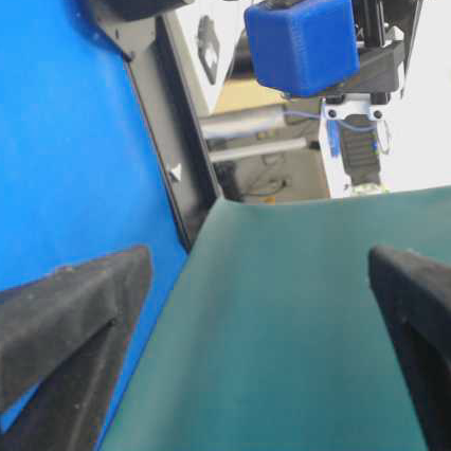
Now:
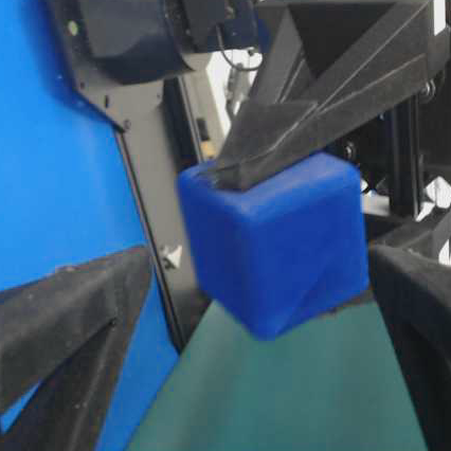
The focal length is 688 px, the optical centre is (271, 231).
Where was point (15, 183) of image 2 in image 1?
[59, 97]
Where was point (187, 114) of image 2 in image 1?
[174, 53]
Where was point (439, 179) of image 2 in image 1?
[394, 27]
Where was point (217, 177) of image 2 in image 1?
[272, 2]
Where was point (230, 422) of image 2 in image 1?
[239, 299]
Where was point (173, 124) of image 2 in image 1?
[163, 61]
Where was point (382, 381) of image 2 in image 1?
[360, 258]
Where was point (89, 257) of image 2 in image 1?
[115, 164]
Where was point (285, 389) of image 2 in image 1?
[281, 271]
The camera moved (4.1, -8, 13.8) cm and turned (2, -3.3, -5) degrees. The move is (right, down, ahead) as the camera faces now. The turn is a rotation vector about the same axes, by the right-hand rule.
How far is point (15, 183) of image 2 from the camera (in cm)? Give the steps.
Same point in image 1: (59, 97)
Lens distortion: small
Without the rotation = (59, 97) rotated by (-2, 3.3, 5) degrees = (114, 108)
Parallax in x = 114 - 15 = 99 px
Pixels from centre = 114 - 271 = -157 px
Depth = (focal length · move right - pixels from centre · move ahead) / parallax = (688 · 4.1 - (-157) · 13.8) / 99 = (2820.8 - (-2166.6)) / 99 = 4987.4 / 99 = 50.4 cm
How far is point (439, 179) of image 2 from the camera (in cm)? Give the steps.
Same point in image 1: (394, 27)
Lens distortion: small
Without the rotation = (394, 27) rotated by (-2, 3.3, 5) degrees = (450, 64)
Parallax in y = 64 - 179 = -115 px
Pixels from centre = 64 - 231 = -167 px
Depth = (focal length · move down - pixels from centre · move ahead) / parallax = (688 · (-8) - (-167) · 13.8) / (-115) = (-5504 - (-2304.6)) / (-115) = -3199.4 / (-115) = 27.8 cm
